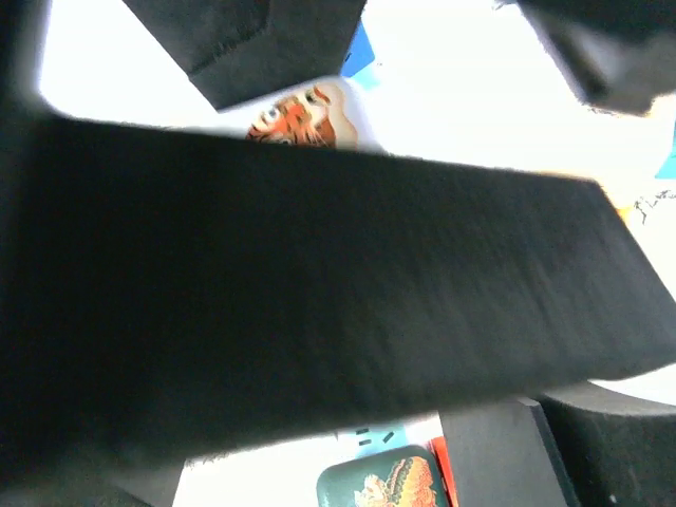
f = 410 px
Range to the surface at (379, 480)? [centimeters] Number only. 18.0
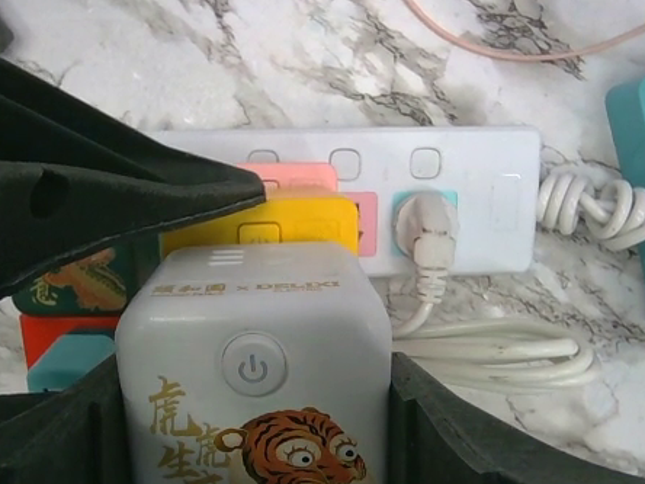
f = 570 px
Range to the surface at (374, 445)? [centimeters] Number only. 11.7
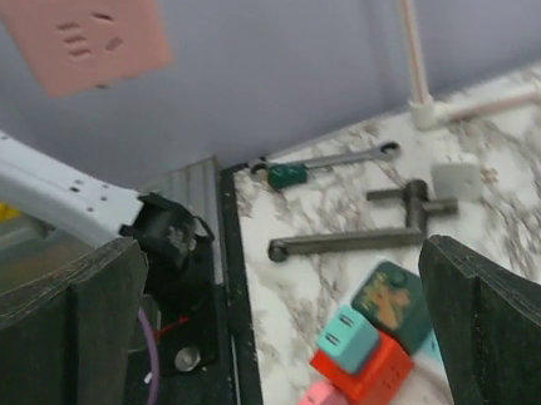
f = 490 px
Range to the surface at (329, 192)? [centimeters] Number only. 68.4
